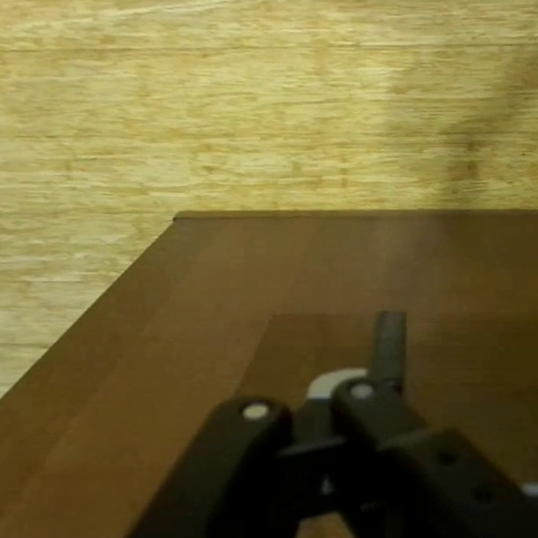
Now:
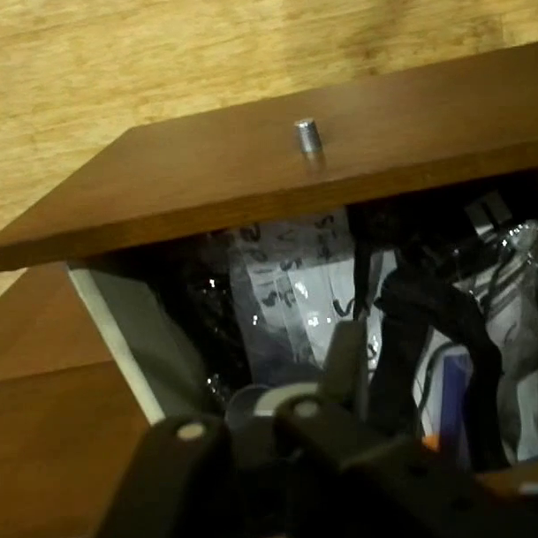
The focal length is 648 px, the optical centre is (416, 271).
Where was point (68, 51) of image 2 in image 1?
[133, 79]
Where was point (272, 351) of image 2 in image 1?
out of view
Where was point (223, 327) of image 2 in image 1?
out of view
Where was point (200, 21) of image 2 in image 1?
[292, 76]
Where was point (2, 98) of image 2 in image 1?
[44, 115]
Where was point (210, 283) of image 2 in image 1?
out of view
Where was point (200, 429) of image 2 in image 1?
on the gripper
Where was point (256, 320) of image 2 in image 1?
out of view
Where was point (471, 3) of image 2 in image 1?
out of view
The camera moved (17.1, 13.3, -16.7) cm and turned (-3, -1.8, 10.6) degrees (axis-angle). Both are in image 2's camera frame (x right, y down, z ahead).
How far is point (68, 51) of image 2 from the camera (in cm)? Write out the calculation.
Match in image 1: (133, 79)
Lens distortion: small
With the camera's turn undone = (133, 79) rotated by (3, 1.8, -10.6) degrees = (119, 99)
Shift in x = 119 - 68 = 51 px
Pixels from centre = 119 - 416 = -297 px
Depth = (focal length · move right - pixels from centre · move ahead) / shift = (648 · 17.1 - (-297) · (-16.7)) / 51 = (11080.8 - 4959.9) / 51 = 6120.9 / 51 = 120.0 cm
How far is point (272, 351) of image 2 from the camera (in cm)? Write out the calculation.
Match in image 1: out of view, so can't triangulate
Depth ≈ 47.8 cm
